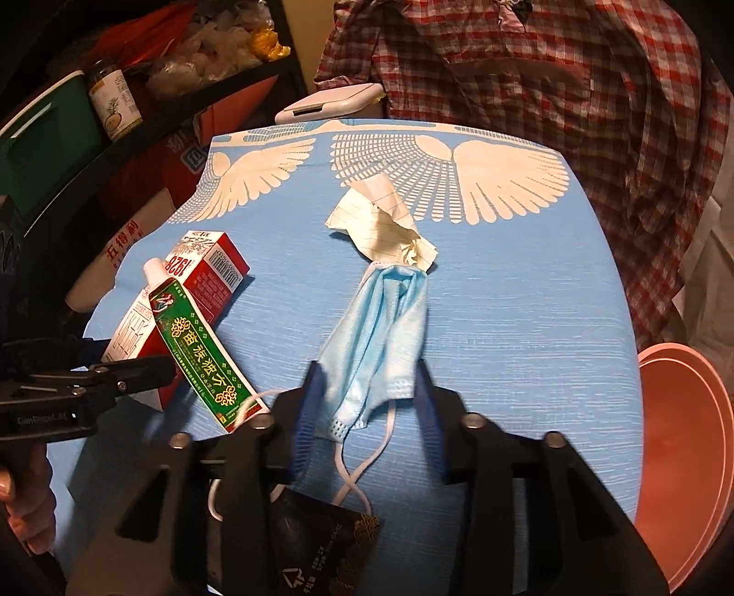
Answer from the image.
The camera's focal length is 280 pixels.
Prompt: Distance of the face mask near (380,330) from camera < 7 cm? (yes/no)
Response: No

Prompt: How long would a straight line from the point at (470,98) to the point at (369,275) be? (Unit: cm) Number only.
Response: 57.1

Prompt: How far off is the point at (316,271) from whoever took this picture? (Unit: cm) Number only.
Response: 19.1

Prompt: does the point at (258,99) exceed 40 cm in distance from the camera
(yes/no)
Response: Yes

